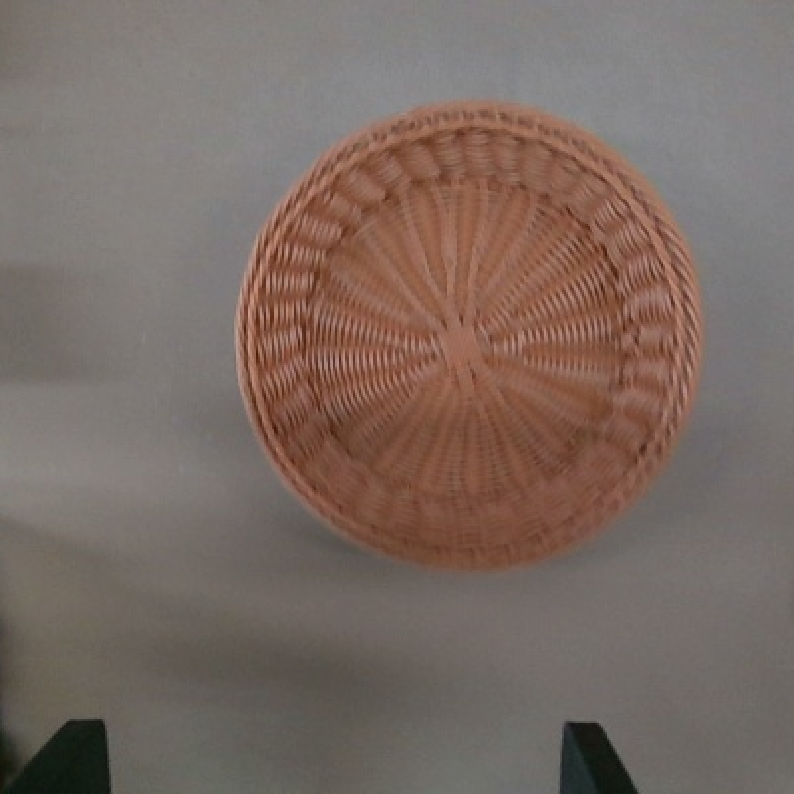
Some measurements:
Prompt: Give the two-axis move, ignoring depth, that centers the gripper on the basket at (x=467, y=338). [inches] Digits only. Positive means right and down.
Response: 2.4, -3.6

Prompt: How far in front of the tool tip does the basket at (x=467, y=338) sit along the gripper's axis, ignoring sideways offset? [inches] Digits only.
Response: 15.0

